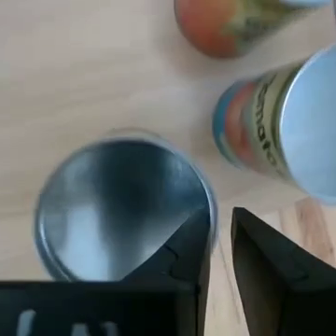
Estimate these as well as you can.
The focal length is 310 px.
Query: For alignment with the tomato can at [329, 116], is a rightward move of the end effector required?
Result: yes
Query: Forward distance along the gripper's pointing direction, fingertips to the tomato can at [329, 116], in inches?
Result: The tomato can at [329, 116] is 1 inch ahead.
